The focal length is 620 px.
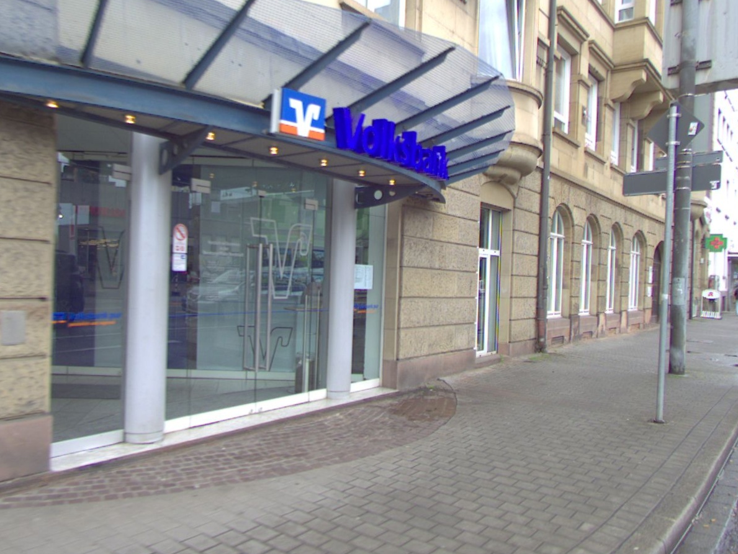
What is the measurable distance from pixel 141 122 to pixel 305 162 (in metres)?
1.91

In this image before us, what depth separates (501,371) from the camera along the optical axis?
970 centimetres

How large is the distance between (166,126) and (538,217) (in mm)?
8966

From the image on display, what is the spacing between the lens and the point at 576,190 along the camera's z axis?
1409 cm

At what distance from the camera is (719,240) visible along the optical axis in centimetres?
2953

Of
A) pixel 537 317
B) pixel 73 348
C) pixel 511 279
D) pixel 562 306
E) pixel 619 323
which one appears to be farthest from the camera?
pixel 619 323

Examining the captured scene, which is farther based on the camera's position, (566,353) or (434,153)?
(566,353)

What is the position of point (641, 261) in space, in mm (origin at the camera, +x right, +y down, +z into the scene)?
(8298, -469, 20492)

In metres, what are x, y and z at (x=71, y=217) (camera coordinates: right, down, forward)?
(-3.99, -0.78, 7.83)

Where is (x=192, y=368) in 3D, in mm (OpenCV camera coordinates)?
(-2529, 1270, 8603)

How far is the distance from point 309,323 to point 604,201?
10228 millimetres

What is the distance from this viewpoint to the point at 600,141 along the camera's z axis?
1616cm

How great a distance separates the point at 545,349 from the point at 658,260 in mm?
10757

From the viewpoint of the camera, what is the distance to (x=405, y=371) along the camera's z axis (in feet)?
26.8

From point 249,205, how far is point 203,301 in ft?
4.63

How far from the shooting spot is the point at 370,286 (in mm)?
8002

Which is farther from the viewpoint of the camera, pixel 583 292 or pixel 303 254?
pixel 583 292

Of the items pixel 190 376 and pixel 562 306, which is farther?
pixel 562 306

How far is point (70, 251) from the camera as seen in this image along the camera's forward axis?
7.82 meters

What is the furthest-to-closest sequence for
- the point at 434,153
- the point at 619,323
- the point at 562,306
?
the point at 619,323 > the point at 562,306 > the point at 434,153

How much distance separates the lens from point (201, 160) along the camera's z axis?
314 inches

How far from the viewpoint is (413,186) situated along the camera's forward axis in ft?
23.1

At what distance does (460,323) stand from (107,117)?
644 cm
